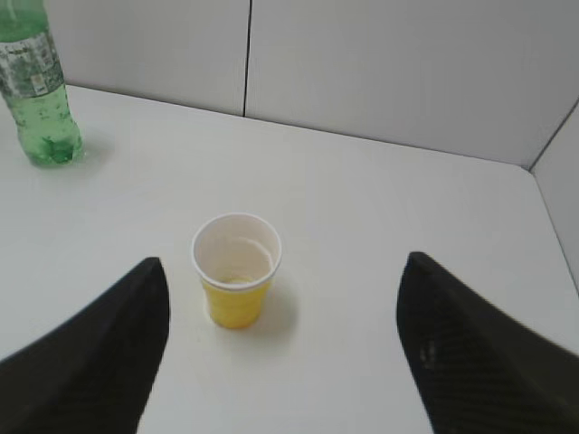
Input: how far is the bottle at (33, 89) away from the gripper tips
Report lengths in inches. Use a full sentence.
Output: The distance from the fingertips to the bottle at (33, 89) is 15.5 inches.
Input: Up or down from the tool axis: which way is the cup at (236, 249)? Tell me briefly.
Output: Shift down.
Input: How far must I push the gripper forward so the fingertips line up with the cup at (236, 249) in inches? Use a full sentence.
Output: Along where the gripper points, the separation between its tips and the cup at (236, 249) is 8.9 inches.
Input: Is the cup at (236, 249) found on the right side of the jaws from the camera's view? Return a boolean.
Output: False
